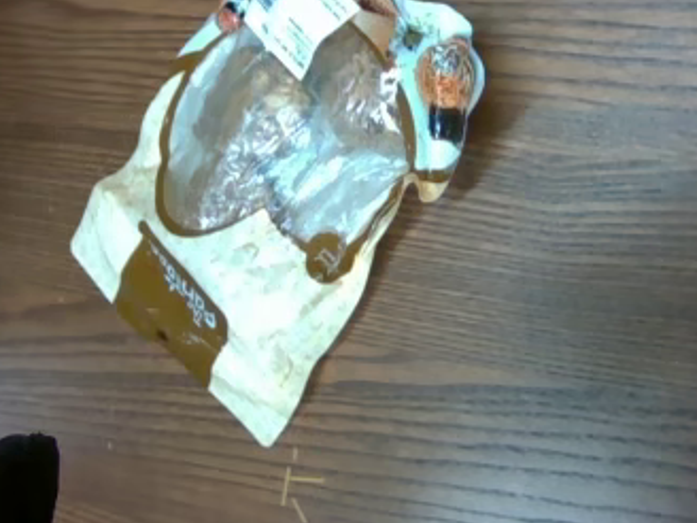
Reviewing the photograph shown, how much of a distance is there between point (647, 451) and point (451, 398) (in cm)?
8.1

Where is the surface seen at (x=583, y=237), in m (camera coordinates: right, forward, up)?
(0.093, 0.268, 0.010)

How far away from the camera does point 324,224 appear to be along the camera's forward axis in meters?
0.287

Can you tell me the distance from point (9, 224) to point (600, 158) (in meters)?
0.325

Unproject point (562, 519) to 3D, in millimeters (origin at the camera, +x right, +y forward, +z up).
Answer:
(89, 287, -107)

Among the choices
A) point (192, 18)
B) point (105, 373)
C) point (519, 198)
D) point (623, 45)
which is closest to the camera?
point (623, 45)

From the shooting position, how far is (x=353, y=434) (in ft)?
1.063

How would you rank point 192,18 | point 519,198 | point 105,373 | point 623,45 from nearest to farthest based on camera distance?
1. point 623,45
2. point 519,198
3. point 192,18
4. point 105,373

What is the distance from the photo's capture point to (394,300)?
0.306 m

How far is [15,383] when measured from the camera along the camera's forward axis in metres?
0.417

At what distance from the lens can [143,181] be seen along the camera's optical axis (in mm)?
346

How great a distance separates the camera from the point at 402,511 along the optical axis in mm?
318

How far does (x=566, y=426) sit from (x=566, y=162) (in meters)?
0.107

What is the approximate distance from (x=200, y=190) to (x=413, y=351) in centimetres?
12.0

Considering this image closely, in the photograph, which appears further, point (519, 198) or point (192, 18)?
point (192, 18)

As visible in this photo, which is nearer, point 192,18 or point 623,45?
point 623,45

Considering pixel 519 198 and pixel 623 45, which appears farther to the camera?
pixel 519 198

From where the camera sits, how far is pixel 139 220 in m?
0.339

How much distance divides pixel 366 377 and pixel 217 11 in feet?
0.591

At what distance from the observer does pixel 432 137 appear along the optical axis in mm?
256

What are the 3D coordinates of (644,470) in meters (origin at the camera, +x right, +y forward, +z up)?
(0.117, 0.270, -0.082)

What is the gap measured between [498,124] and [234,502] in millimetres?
229

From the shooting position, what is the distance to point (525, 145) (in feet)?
0.893
